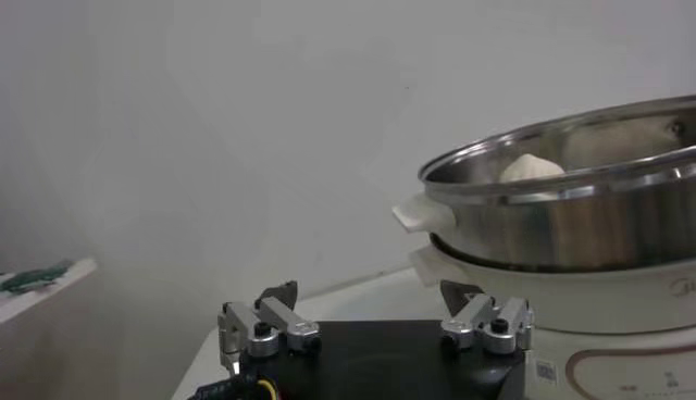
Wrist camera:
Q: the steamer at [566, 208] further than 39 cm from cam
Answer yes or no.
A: no
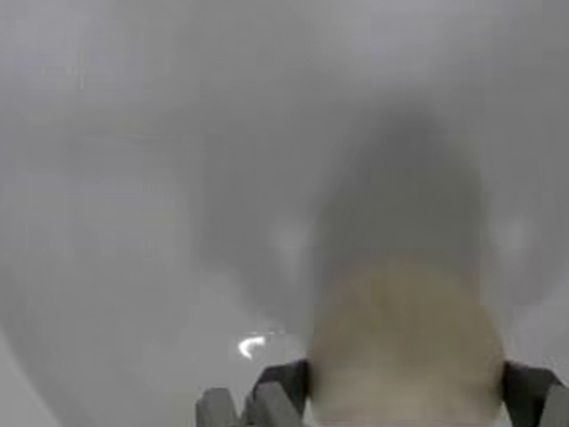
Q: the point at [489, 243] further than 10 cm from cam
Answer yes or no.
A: yes
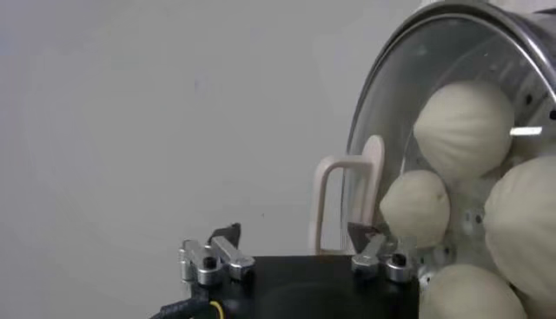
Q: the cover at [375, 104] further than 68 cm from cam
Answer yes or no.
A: no
